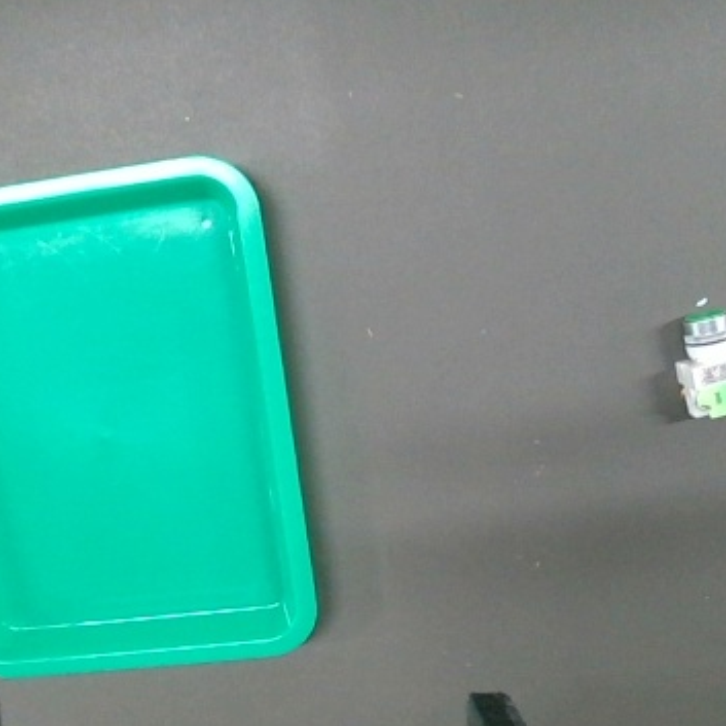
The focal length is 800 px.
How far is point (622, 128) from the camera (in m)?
0.476
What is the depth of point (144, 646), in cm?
56.5
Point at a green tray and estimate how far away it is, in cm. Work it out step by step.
Location: (79, 346)
Opposite edges: (50, 180), (122, 666)
Apparent size = sqrt((122 - 50)^2 + (666 - 180)^2) = 491 px
Actual size ≈ 33.1 cm
Depth = focal length * actual size / apparent size = 800 * 33.1 / 491 = 53.9 cm
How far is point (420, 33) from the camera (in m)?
0.474
